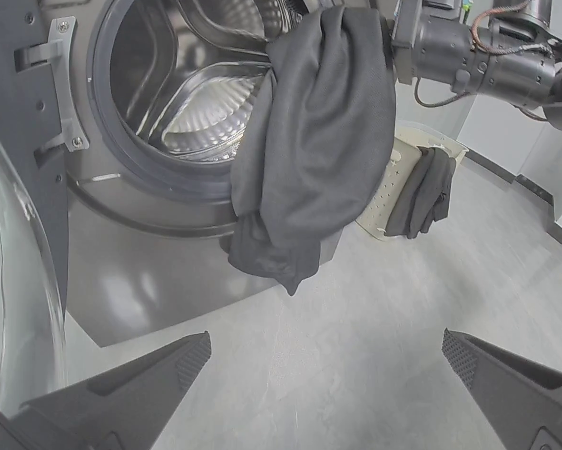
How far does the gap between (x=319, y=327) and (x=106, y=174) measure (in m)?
0.507

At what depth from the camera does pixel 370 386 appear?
448mm

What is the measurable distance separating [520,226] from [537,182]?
117.5cm

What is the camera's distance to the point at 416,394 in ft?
1.414

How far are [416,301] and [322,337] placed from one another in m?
0.309

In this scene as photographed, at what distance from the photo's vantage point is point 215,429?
14.46 inches

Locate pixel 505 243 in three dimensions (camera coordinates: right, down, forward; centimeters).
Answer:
(109.9, 11.1, 92.2)

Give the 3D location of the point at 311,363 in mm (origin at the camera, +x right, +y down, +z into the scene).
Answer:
(58, 293, 486)

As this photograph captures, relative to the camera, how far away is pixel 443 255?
0.802 metres

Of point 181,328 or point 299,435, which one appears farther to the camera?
point 181,328

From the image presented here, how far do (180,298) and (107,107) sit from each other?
33.9 cm

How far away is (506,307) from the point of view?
0.619m

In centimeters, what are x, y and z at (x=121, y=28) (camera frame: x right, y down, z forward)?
(-32.3, -36.3, 35.6)

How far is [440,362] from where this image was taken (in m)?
0.489

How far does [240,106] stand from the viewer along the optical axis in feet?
1.944

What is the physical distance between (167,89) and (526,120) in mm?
2540

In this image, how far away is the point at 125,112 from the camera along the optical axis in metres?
0.464

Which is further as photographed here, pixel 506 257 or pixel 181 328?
pixel 506 257

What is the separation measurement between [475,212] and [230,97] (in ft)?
4.428

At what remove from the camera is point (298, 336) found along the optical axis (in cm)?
53.1

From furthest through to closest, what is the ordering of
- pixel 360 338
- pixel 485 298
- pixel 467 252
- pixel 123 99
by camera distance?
pixel 467 252, pixel 485 298, pixel 360 338, pixel 123 99

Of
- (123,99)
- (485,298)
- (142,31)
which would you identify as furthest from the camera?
(485,298)
